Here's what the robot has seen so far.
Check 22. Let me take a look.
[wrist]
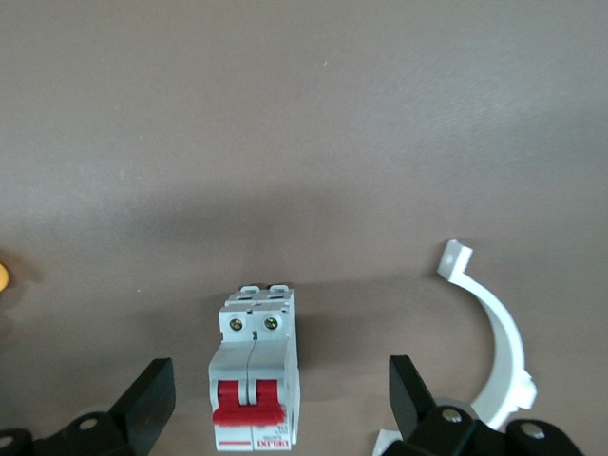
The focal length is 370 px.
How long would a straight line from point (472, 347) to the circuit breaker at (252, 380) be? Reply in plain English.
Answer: Approximately 5.5 inches.
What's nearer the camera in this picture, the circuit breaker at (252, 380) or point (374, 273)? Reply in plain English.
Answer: The circuit breaker at (252, 380) sits closer.
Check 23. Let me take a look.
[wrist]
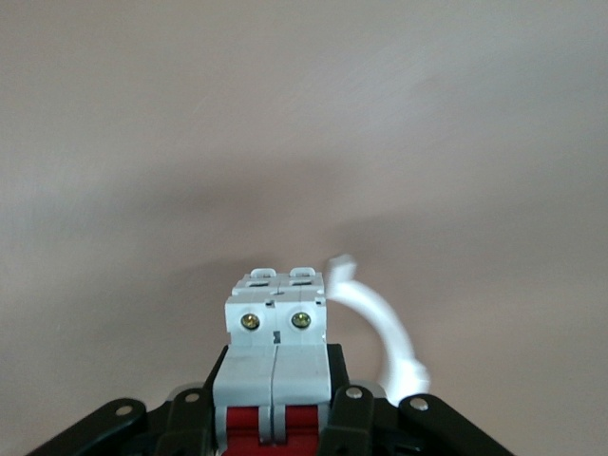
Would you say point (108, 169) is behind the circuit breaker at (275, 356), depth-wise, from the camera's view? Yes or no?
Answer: yes
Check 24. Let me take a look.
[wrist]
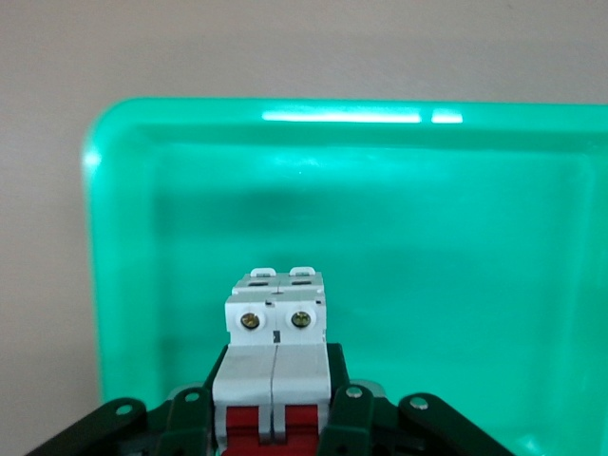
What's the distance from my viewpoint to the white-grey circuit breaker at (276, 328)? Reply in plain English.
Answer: Roughly 5.0 inches from the viewpoint.
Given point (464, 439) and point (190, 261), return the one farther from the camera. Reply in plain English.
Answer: It would be point (190, 261).
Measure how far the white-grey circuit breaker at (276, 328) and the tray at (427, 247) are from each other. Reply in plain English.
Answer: Somewhere around 5.8 inches.
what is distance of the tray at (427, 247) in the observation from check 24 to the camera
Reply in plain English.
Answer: 9.5 inches, roughly.
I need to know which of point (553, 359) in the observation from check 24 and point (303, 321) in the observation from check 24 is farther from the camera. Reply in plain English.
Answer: I'd go with point (553, 359) in the observation from check 24.
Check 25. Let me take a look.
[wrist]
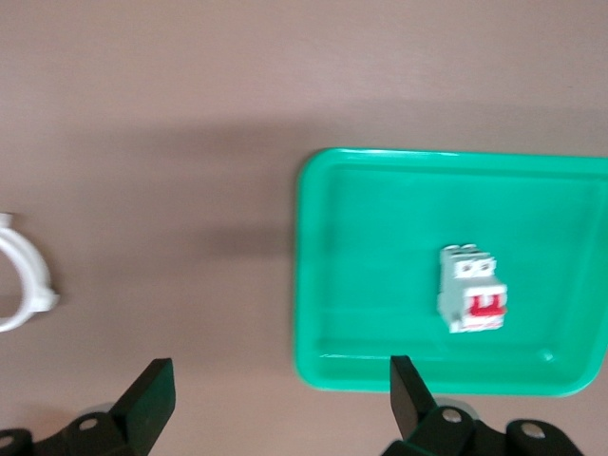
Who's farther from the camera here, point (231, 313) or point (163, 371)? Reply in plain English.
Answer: point (231, 313)
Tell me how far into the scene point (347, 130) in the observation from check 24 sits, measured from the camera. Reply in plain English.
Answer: The depth is 8.5 inches.
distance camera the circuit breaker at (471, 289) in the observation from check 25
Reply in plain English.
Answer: It's roughly 12.9 inches from the lens.
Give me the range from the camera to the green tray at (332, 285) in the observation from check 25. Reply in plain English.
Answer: 15.7 inches or so.
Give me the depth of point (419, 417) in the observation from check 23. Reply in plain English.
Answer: It's 4.0 inches away.
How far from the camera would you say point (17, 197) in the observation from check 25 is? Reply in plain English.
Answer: Maybe 14.5 inches.
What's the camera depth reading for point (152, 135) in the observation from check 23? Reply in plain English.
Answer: Estimated at 8.4 inches.
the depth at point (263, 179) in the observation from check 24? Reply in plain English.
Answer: The camera is 9.4 inches from point (263, 179) in the observation from check 24.
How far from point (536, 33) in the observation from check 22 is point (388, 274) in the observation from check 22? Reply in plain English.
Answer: About 6.1 inches apart.
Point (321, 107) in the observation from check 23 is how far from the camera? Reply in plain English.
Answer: About 8.3 inches from the camera.
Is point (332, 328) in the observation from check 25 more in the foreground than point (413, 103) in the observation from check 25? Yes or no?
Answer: no
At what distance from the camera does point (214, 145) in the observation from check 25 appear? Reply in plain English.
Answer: I'd estimate 13.9 inches.
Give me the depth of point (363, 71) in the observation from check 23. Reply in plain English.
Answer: Depth: 8.2 inches.
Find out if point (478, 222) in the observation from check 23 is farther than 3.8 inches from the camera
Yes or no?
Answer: yes
